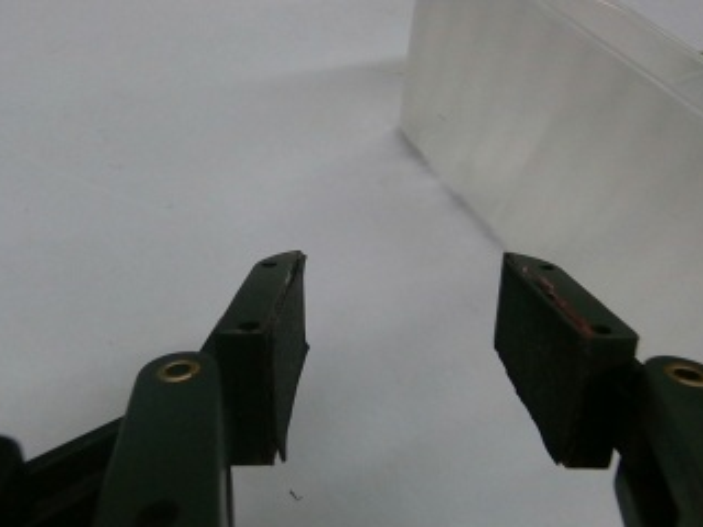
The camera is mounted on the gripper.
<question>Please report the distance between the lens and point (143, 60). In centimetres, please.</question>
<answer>Around 24.6 cm.</answer>
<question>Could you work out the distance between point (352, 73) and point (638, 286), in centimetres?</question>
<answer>I'd say 18.7 cm.</answer>
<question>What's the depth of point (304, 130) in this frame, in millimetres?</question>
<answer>About 231 mm.</answer>
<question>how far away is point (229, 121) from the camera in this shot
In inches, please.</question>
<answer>Somewhere near 8.9 in.</answer>
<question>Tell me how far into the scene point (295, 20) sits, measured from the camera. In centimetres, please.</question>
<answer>About 29.2 cm.</answer>
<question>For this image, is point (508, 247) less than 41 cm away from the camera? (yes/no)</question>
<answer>Yes</answer>
